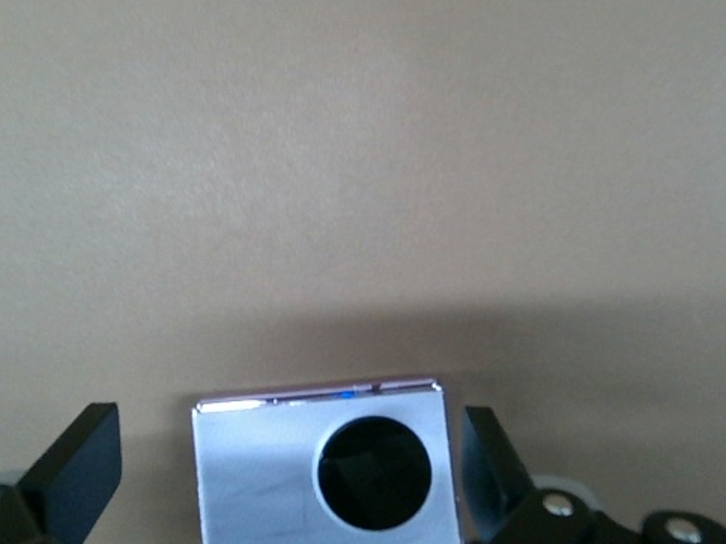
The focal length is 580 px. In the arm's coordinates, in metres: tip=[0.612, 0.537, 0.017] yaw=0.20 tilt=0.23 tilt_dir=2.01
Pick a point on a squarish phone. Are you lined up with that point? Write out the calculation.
Squarish phone: at (322, 484)
Going straight down, the gripper lands at: (299, 414)
Error right in the image ≈ 0.007 m
Error up in the image ≈ -0.020 m
Image right, in the arm's axes = (cos(yaw), sin(yaw)) = (cos(0.20), sin(0.20)) = (0.980, 0.199)
Image up, in the arm's axes = (-sin(yaw), cos(yaw)) = (-0.199, 0.980)
Move = error right * image right + error up * image up = 0.007 * (0.980, 0.199) + (-0.020) * (-0.199, 0.980) = (0.011, -0.018) m
New position = tip + move = (0.612, 0.537) + (0.011, -0.018) = (0.623, 0.519) m
Length of the move = sqrt(0.011^2 + (-0.018)^2) = 0.021 m
Lined up (within 0.02 m)? 0.021 >= 0.02, so no
